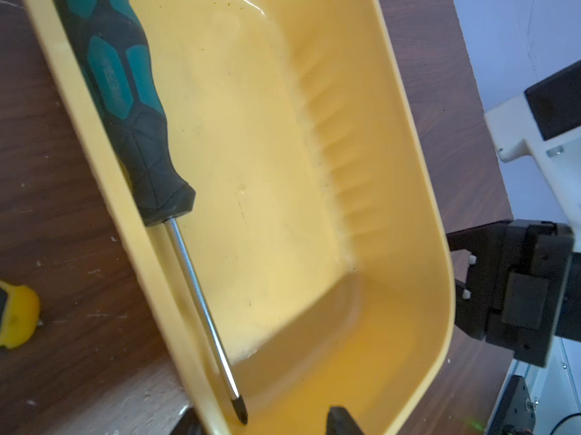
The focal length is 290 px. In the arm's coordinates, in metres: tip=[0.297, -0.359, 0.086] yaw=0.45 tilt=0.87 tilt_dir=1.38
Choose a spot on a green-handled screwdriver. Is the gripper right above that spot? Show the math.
Green-handled screwdriver: at (101, 23)
Going straight down, the gripper lands at: (190, 374)
Error right in the image ≈ -0.055 m
Error up in the image ≈ 0.128 m
Image right, in the arm's axes = (cos(yaw), sin(yaw)) = (cos(0.45), sin(0.45)) = (0.900, 0.435)
Image up, in the arm's axes = (-sin(yaw), cos(yaw)) = (-0.435, 0.900)
Move = error right · image right + error up · image up = -0.055 · (0.900, 0.435) + 0.128 · (-0.435, 0.900) = (-0.105, 0.091) m
New position = tip + move = (0.297, -0.359) + (-0.105, 0.091) = (0.192, -0.268) m
Distance to move = √((-0.105)² + 0.091²) = 0.139 m
Lined up (within 0.02 m)? 0.139 ≥ 0.02, so no
